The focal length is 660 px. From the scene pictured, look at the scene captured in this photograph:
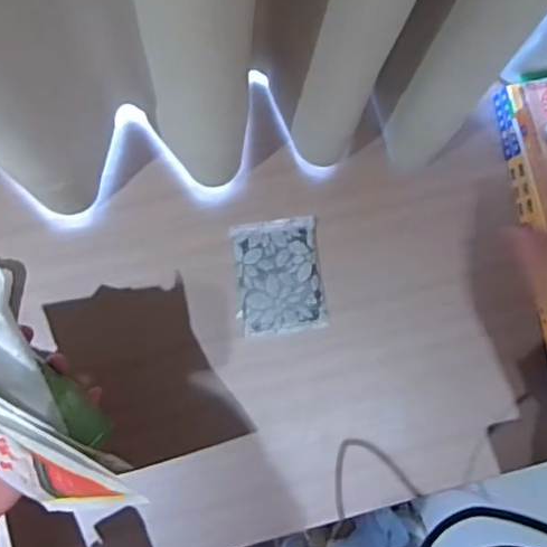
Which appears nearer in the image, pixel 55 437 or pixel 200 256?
pixel 55 437

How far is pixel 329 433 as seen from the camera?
581 millimetres

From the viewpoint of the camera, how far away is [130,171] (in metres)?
0.606

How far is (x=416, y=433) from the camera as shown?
0.583m

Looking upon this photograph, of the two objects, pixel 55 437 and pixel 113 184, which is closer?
pixel 55 437

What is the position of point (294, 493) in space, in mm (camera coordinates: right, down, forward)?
(18, 188, 562)

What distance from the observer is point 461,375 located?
0.590 meters

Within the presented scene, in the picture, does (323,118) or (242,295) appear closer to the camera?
(323,118)

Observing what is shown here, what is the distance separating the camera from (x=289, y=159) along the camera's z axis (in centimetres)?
60.6

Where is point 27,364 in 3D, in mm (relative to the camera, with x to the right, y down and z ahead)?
(-141, 52, 377)

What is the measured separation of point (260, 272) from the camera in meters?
0.581

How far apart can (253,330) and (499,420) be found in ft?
0.756

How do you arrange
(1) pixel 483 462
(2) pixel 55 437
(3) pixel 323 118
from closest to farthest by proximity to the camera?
1. (2) pixel 55 437
2. (3) pixel 323 118
3. (1) pixel 483 462

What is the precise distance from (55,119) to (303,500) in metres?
0.363

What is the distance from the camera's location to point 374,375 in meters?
0.596

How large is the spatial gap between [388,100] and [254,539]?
39.2 cm

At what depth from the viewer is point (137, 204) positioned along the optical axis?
60.2 centimetres

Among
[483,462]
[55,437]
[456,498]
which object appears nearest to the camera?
[55,437]

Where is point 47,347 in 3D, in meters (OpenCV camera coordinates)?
(-0.195, 0.063, 0.568)

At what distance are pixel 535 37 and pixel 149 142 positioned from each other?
347 mm

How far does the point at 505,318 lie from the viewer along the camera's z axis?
2.008 ft

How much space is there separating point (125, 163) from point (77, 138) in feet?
0.308

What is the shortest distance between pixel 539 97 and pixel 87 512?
51.4 cm
